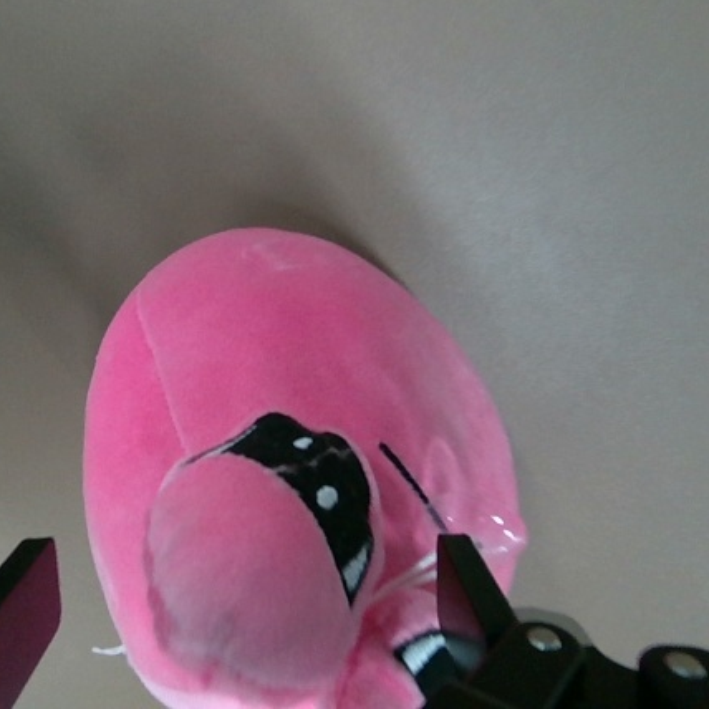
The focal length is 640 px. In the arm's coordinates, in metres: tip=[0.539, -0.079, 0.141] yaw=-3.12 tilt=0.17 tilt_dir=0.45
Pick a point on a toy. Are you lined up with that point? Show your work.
Toy: pixel (292, 428)
Spot straight below the gripper: (264, 507)
Error right in the image ~ 0.004 m
Error up in the image ~ 0.015 m
Image right, in the arm's axes = (cos(yaw), sin(yaw)) = (cos(-3.12), sin(-3.12)) = (-1.000, -0.022)
Image up, in the arm's axes = (-sin(yaw), cos(yaw)) = (0.022, -1.000)
Move = error right * image right + error up * image up = 0.004 * (-1.000, -0.022) + 0.015 * (0.022, -1.000) = (-0.004, -0.015) m
Target = tip + move = (0.539, -0.079) + (-0.004, -0.015) = (0.535, -0.094) m
Distance to move = sqrt((-0.004)**2 + (-0.015)**2) = 0.016 m
Lined up (within 0.02 m)? 0.016 < 0.02, so yes
